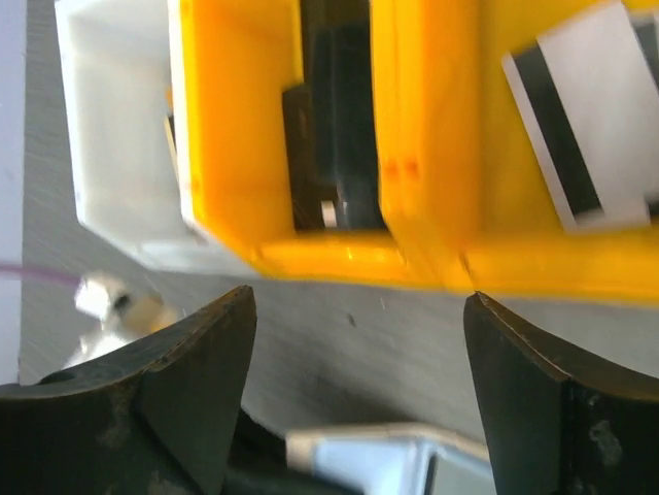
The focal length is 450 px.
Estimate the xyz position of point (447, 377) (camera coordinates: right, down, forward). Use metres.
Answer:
(0.067, 0.074, 0.248)

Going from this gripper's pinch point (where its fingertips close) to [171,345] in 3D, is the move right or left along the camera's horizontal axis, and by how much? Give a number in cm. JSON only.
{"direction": "left", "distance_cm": 4.3}

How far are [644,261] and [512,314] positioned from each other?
0.078 metres

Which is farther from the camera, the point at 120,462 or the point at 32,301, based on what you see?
the point at 32,301

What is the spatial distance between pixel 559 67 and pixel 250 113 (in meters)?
0.161

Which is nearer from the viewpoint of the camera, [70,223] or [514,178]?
[514,178]

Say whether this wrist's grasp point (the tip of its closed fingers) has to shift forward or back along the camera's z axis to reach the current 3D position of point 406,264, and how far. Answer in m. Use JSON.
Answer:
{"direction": "forward", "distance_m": 0.057}

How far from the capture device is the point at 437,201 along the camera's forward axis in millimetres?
173

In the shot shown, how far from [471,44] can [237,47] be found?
12.5cm

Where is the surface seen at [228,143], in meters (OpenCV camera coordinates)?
(-0.054, -0.056, 0.245)

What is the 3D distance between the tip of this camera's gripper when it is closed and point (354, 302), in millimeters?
131

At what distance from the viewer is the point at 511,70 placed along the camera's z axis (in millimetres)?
203

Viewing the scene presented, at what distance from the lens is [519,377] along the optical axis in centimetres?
9.2

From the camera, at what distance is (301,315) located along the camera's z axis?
12.05 inches

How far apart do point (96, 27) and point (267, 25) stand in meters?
0.120

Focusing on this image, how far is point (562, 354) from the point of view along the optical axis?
0.282ft

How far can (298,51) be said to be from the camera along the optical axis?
0.275 metres

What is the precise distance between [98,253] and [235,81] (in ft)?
0.913

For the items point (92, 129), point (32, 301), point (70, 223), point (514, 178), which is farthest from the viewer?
point (32, 301)

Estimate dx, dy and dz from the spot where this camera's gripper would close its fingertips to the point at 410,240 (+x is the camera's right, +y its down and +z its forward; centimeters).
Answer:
(2.4, -2.0, 3.4)

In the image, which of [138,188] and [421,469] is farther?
[138,188]

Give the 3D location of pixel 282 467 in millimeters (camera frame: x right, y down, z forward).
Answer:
(-25, 121, 247)

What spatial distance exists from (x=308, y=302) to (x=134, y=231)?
137 mm

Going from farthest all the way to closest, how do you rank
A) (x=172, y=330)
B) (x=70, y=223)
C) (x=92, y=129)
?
(x=70, y=223) > (x=92, y=129) > (x=172, y=330)

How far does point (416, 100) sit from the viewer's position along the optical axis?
0.521ft

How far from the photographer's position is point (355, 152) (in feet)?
0.811

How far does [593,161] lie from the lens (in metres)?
0.187
